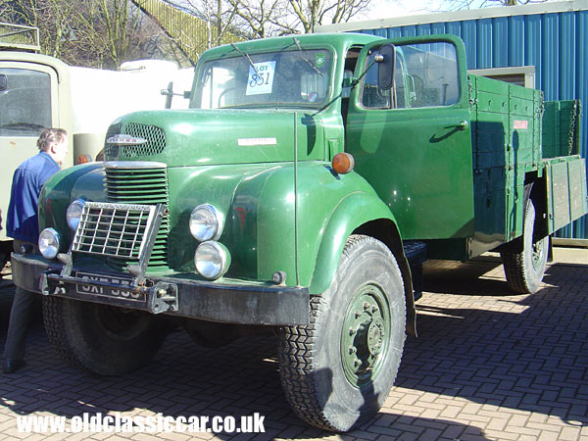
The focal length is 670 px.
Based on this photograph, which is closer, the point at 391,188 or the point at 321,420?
the point at 321,420

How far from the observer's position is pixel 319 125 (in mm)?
4648

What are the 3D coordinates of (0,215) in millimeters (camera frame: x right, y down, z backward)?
(-2771, -51, -6301)

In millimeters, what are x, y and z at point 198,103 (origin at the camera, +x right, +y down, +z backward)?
(-784, -961, -5477)

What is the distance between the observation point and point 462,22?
10.5 m

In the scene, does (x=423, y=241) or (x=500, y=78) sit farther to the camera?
(x=500, y=78)

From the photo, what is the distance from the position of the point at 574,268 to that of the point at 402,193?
187 inches

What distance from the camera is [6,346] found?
17.0ft

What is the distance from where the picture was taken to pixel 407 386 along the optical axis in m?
4.73

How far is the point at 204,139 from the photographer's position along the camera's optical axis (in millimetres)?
4035

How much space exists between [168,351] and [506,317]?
324cm

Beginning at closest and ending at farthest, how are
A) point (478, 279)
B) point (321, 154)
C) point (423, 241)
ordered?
point (321, 154)
point (423, 241)
point (478, 279)

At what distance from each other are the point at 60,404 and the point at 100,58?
63.7 feet

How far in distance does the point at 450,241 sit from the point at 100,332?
282cm

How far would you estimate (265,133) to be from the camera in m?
4.31

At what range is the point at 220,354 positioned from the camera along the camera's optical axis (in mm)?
5594

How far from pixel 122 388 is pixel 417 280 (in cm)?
240

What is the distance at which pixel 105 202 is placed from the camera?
409 centimetres

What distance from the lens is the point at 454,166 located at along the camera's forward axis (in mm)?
4934

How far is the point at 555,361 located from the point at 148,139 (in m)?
3.50

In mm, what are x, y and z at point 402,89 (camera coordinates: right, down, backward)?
(820, -990, -5051)

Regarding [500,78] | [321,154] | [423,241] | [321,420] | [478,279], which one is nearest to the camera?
[321,420]
